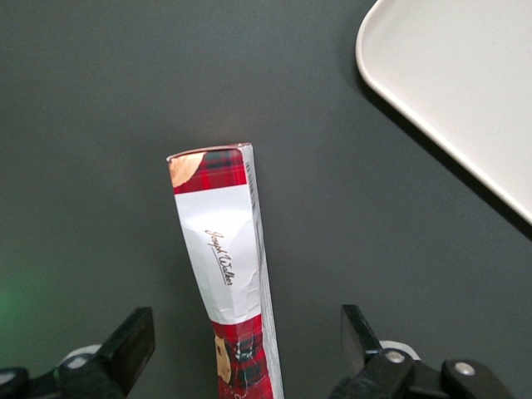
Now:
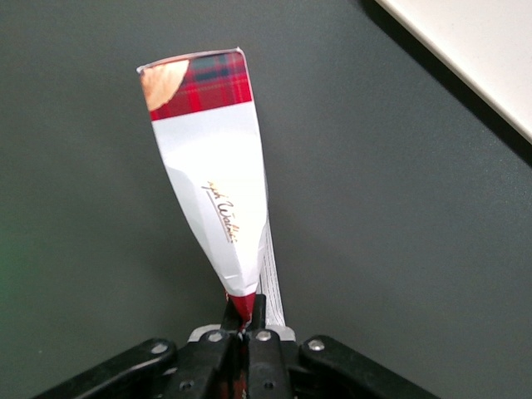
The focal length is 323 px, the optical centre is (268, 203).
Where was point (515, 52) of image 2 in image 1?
[485, 127]
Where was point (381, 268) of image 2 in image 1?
[380, 300]
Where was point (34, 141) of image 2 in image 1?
[94, 193]
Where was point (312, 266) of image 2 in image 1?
[321, 297]
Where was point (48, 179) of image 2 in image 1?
[103, 223]
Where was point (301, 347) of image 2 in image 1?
on the gripper
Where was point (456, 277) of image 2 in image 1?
[445, 308]
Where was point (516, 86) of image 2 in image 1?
[488, 153]
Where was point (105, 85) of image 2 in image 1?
[153, 149]
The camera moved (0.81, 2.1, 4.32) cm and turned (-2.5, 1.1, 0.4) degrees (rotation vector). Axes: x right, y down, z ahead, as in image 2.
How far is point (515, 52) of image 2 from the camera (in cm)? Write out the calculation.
Match in image 1: (485, 127)
Lens distortion: small
With the camera's turn undone = (485, 127) rotated by (2.5, -1.1, -0.4) degrees = (478, 112)
Shift in y = 112 − 52 = 60 px
Pixels from centre = 112 − 203 = -91 px
Depth = (focal length × move down − pixels from centre × move ahead) ÷ shift = (323 × 2.1 − (-91) × 4.32) ÷ 60 = (678.3 − (-393.12)) ÷ 60 = 1071.42 ÷ 60 = 17.9 cm
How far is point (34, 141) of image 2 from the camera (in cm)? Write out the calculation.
Match in image 1: (94, 193)
Lens distortion: small
With the camera's turn undone = (94, 193) rotated by (2.5, -1.1, -0.4) degrees = (85, 180)
Shift in x = 85 − 34 = 51 px
Pixels from centre = 85 − 268 = -183 px
Depth = (focal length × move right − pixels from centre × move ahead) ÷ shift = (323 × 0.81 − (-183) × 4.32) ÷ 51 = (261.63 − (-790.56)) ÷ 51 = 1052.19 ÷ 51 = 20.6 cm
